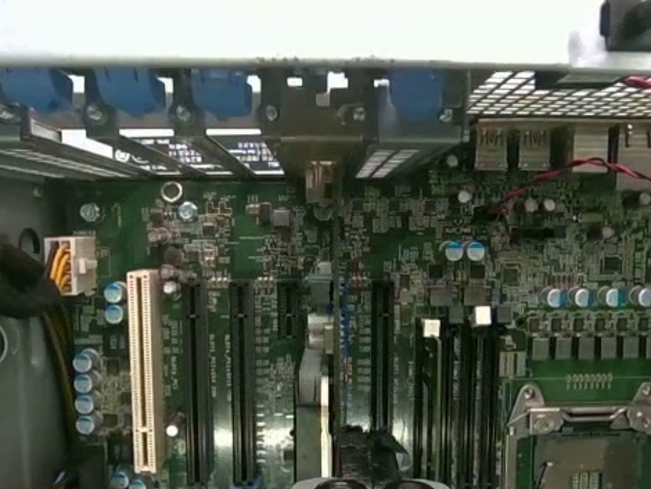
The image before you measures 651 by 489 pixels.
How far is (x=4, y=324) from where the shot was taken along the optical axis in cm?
19.8

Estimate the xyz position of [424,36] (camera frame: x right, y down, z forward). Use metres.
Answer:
(0.016, -0.033, 0.088)

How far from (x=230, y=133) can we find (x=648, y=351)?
8.32 inches

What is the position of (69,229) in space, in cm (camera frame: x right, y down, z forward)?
(-11.0, -0.6, 23.8)

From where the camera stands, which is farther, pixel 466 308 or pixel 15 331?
pixel 466 308

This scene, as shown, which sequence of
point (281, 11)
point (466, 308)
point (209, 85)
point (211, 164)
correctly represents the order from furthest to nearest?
1. point (466, 308)
2. point (211, 164)
3. point (209, 85)
4. point (281, 11)

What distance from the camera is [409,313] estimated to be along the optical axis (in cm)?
24.0

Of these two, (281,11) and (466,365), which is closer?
(281,11)

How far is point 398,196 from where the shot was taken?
0.239 m

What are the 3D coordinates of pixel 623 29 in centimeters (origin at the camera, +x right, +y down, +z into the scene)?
(4.9, -3.5, 8.9)

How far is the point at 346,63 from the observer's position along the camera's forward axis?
8.8 centimetres

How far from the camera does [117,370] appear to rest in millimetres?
239

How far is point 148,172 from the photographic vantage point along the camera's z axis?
22.0 cm

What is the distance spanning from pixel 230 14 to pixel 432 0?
0.104 ft

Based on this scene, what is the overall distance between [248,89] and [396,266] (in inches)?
5.31

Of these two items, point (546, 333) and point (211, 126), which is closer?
point (211, 126)

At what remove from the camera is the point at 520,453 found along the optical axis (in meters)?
0.241

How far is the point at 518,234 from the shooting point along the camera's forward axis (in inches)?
9.30

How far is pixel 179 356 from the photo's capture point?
240 millimetres

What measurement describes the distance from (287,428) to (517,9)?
7.89 inches

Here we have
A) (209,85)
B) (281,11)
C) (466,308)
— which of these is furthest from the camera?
(466,308)

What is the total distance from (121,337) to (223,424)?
0.194 feet

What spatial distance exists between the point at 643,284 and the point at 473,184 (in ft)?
0.298
